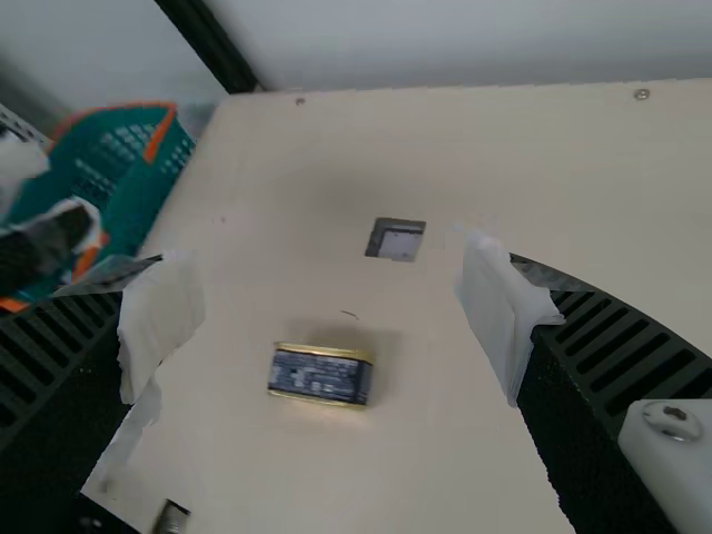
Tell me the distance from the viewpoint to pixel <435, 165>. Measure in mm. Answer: 510 millimetres
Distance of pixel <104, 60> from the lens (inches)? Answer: 32.9 inches
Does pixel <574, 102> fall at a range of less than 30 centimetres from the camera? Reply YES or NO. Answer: NO
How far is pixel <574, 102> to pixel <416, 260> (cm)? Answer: 24.9 centimetres
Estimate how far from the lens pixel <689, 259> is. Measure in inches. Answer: 14.7 inches
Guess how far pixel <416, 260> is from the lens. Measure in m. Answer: 0.468 metres
